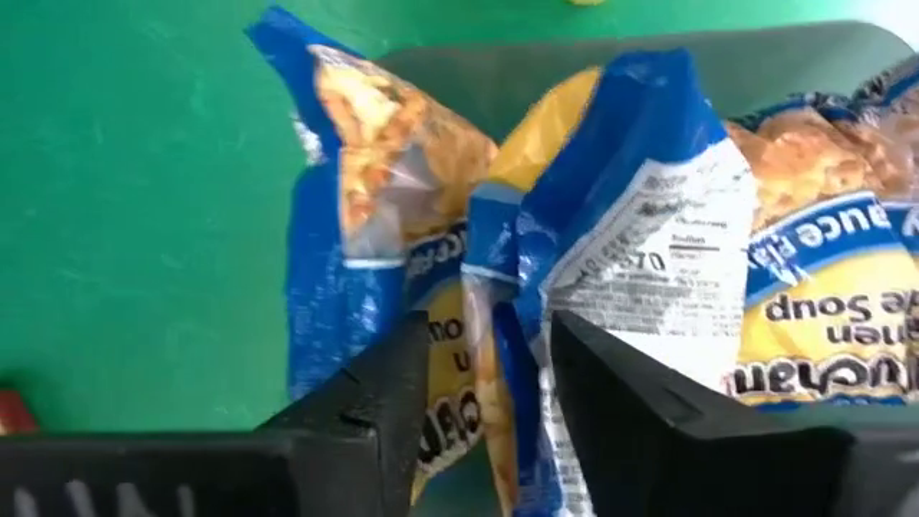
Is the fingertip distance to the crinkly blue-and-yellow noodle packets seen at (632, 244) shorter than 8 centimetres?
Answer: Yes
